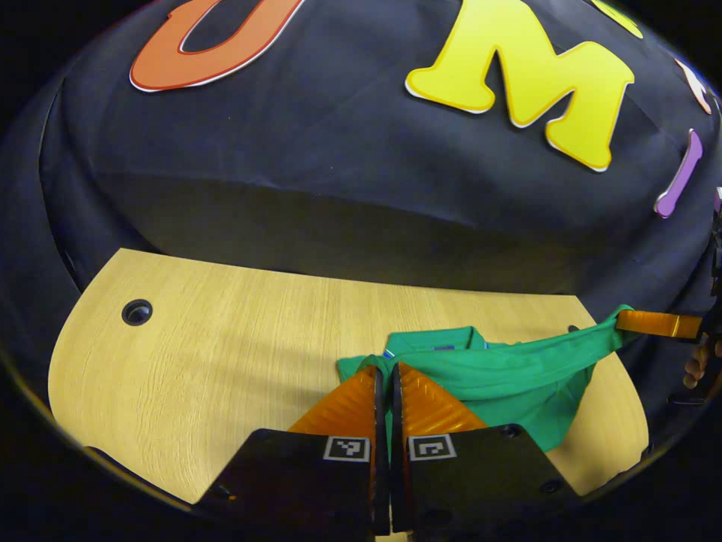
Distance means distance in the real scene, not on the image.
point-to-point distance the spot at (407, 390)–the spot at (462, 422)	3.9 cm.
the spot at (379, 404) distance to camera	9.4 cm.
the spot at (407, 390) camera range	10.9 cm.
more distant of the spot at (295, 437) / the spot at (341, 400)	The spot at (341, 400).
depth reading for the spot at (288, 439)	6.2 cm.
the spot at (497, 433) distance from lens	5.4 cm.
